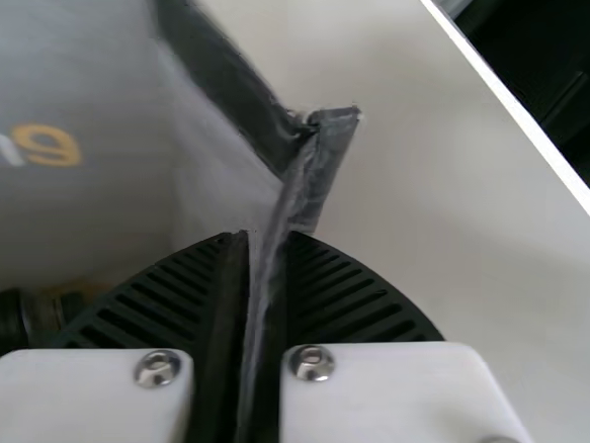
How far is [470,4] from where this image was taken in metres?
0.514

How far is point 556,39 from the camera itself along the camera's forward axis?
1.603 ft

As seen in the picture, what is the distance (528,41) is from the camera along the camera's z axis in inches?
20.10

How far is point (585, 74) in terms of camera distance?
1.551 ft

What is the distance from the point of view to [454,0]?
19.78 inches

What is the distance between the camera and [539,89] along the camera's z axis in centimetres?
51.0

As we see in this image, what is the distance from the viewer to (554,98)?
50.0 cm

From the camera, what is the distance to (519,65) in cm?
52.4

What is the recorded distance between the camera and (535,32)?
19.79 inches
